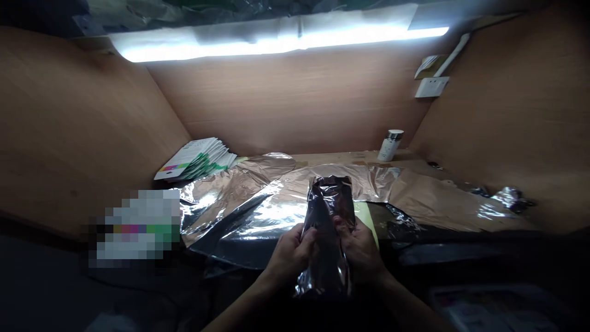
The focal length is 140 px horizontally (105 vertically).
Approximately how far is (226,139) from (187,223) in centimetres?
56.9

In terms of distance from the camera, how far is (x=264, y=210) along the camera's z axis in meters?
0.470

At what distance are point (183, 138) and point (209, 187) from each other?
0.384 metres

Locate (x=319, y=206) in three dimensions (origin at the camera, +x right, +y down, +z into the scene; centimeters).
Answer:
(4.9, 12.4, 32.7)

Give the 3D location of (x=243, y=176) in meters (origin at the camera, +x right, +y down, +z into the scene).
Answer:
(-0.243, 0.071, 0.643)

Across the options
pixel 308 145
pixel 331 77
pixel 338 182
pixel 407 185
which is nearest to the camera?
pixel 338 182

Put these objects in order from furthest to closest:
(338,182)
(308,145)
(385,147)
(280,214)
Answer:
(308,145) > (385,147) > (280,214) > (338,182)

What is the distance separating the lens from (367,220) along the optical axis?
414mm

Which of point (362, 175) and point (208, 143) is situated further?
point (208, 143)

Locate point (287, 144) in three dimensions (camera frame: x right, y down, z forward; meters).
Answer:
(-0.061, -0.150, 0.795)

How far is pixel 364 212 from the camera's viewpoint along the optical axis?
440 mm

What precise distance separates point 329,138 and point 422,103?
17.32 inches

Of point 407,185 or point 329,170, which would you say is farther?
point 329,170

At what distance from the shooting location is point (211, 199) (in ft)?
1.696

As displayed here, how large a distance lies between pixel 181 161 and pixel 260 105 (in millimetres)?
461

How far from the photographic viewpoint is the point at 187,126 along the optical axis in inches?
30.05

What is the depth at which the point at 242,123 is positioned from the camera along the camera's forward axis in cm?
73.1

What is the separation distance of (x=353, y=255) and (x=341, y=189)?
15.8cm

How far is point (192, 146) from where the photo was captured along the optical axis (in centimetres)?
67.6

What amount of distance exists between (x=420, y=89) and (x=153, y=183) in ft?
3.860

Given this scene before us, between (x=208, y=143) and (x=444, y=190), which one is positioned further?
(x=208, y=143)

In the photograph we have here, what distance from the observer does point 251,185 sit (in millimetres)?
586

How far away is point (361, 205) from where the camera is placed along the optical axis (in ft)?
1.533
